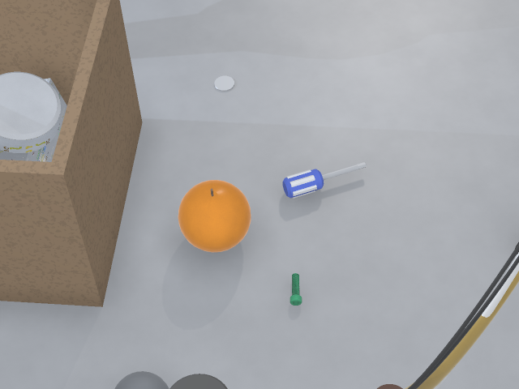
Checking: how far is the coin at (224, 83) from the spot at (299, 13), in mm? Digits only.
160
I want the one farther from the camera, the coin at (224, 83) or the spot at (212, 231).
coin at (224, 83)
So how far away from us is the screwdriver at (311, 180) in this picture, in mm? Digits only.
1109
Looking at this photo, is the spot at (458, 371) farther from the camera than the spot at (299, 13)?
No
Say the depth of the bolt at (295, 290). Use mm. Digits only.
1037
